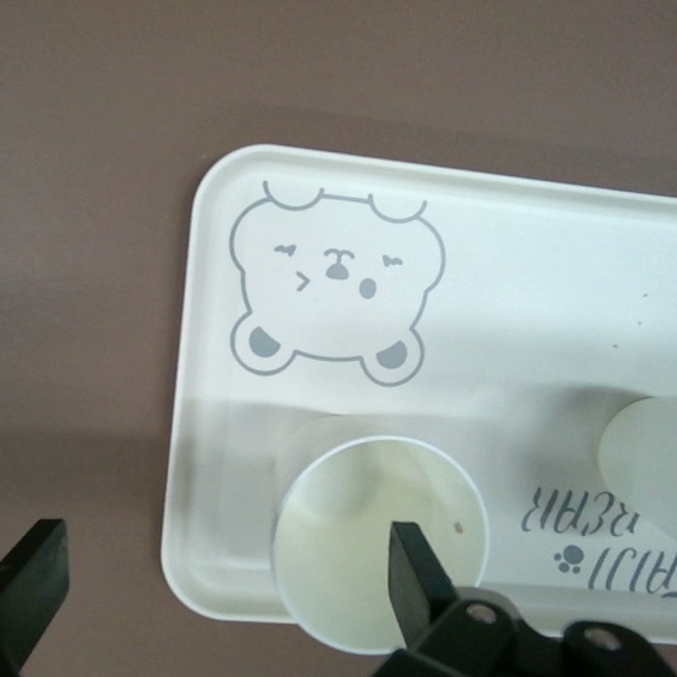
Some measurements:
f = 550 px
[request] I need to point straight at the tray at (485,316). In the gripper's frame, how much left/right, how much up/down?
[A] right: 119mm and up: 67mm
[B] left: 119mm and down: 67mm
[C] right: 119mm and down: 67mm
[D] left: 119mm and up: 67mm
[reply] [A]
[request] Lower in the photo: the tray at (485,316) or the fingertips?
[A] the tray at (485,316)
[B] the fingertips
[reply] [B]
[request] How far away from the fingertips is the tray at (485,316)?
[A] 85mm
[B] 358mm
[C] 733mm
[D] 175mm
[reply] [D]
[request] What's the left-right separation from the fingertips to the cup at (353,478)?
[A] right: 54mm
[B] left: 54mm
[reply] [A]
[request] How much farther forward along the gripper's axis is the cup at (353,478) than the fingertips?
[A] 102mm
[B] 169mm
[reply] [A]
